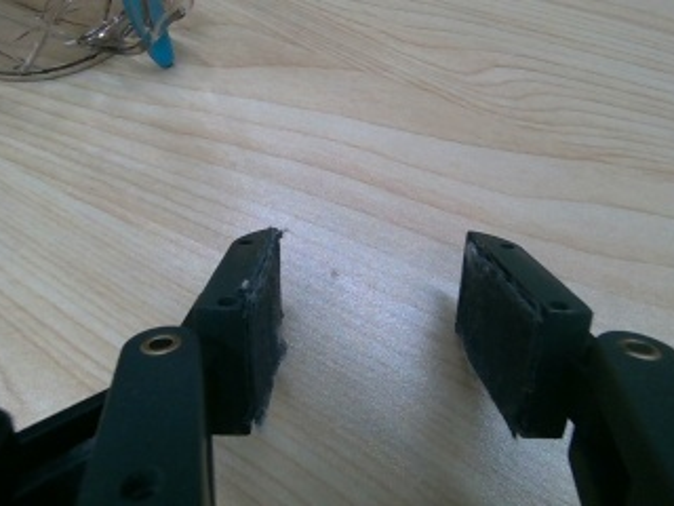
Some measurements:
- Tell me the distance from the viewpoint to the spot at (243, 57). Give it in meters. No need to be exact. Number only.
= 0.16
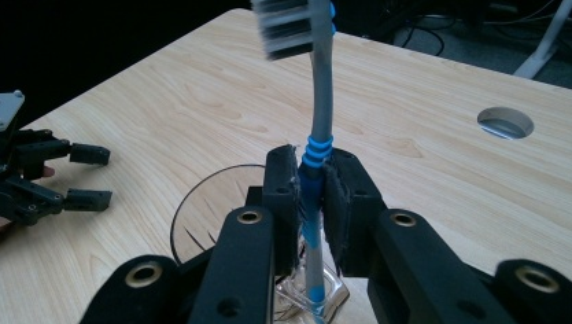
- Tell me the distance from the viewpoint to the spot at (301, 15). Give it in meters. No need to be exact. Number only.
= 0.08
